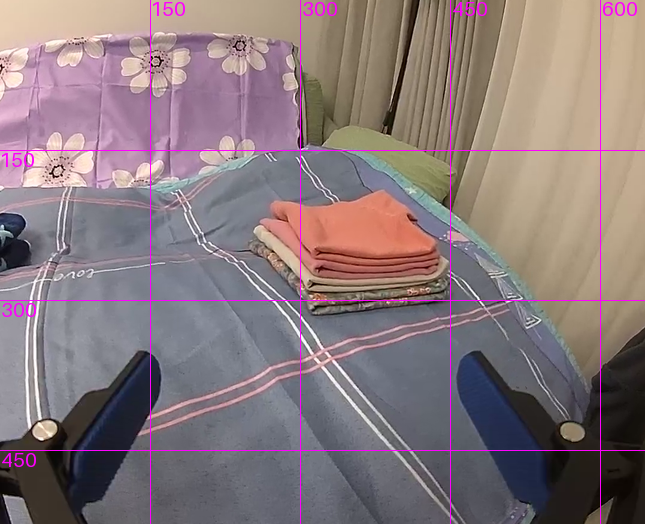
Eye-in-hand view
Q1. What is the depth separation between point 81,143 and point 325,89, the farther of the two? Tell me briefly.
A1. Looks like 62.8 cm.

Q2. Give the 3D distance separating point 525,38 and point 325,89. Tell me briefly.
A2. Best guess: 98.2 cm.

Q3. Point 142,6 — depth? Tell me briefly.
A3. Around 98.8 cm.

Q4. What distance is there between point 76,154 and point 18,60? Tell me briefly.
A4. Somewhere around 42.5 cm.

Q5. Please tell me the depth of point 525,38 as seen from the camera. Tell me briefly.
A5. Roughly 76.1 cm.

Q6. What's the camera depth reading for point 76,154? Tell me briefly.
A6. About 92.3 cm.

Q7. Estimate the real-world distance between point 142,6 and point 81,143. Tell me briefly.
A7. approx 57.5 cm

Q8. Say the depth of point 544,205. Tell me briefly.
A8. Looks like 86.9 cm.

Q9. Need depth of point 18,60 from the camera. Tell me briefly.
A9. Roughly 75.6 cm.

